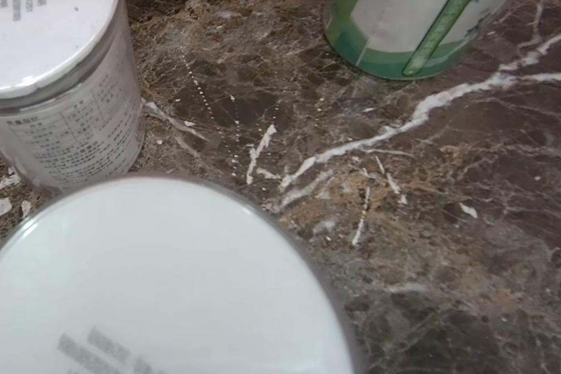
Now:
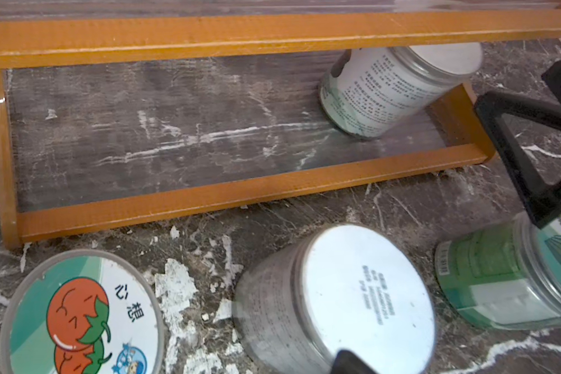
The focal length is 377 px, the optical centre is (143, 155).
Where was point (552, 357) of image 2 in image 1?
[544, 90]
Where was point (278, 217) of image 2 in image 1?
hidden
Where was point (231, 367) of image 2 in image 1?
[3, 202]
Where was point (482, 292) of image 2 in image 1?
[363, 12]
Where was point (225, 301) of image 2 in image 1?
hidden
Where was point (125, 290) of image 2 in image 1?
out of view
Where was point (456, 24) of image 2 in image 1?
out of view
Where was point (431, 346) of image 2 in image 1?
[100, 27]
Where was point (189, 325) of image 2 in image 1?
out of view
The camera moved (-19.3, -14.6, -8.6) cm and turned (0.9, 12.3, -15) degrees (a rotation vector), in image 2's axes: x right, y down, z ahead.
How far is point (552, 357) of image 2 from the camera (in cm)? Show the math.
Match in image 1: (544, 90)
Lens distortion: small, but non-square pixels can throw off triangulation
Estimated depth ≈ 33.6 cm
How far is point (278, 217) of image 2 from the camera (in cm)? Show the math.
Match in image 1: hidden, so can't triangulate
Estimated depth ≈ 33.7 cm
